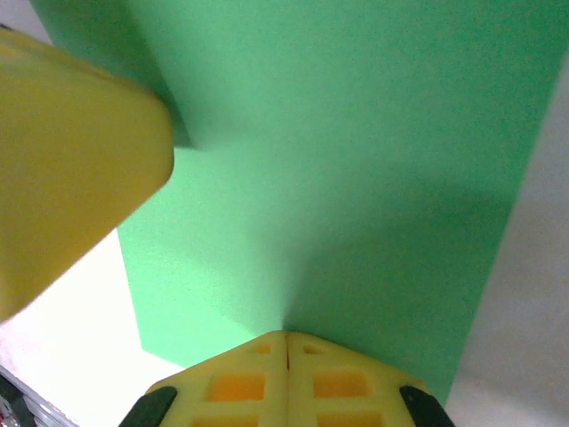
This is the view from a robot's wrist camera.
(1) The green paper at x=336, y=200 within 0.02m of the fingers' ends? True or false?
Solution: false
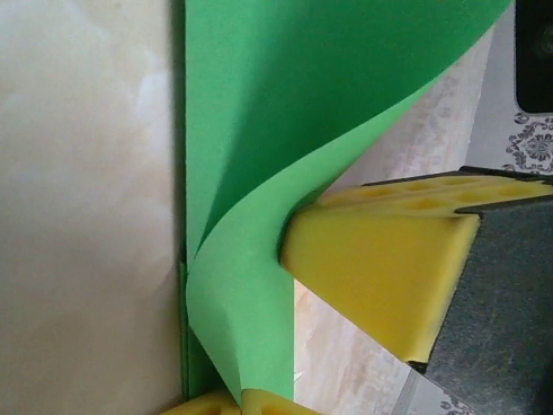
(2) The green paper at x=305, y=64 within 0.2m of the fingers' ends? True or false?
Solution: true
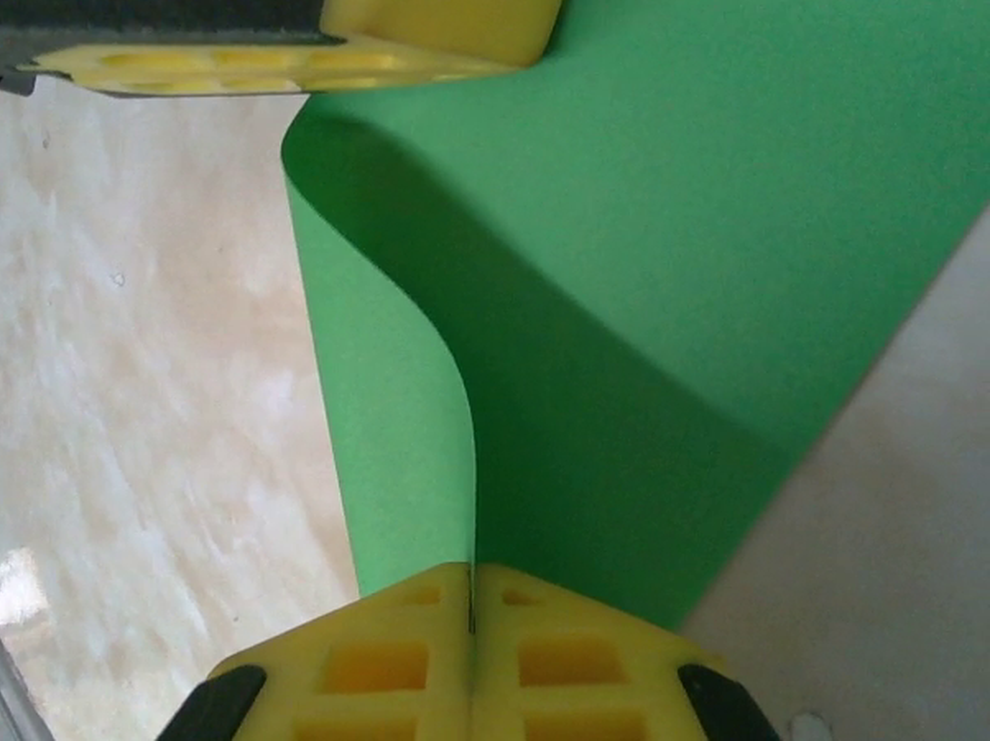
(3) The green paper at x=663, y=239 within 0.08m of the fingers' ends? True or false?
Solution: true
